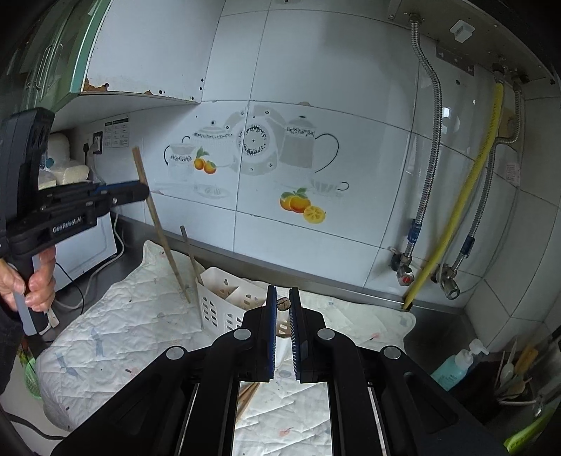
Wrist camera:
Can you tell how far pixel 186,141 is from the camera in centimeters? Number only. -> 45.1
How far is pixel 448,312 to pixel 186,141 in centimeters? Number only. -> 79.1
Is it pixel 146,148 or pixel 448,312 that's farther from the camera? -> pixel 146,148
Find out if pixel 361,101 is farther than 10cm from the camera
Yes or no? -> yes
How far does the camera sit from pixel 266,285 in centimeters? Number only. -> 50.2
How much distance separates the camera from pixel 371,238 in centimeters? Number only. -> 42.6
